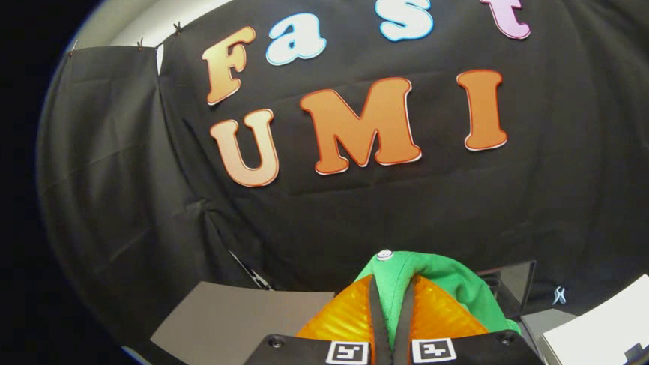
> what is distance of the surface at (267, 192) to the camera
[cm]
Close to 100.2 centimeters.
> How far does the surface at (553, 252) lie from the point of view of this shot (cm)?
Approximately 69.4 centimeters.
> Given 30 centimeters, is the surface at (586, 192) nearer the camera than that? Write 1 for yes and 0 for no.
0
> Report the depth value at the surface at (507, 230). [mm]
Close to 748 millimeters.
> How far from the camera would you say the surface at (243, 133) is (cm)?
About 94.8 centimeters.
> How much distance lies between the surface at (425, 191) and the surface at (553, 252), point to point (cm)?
I'd say 73.3 centimeters.
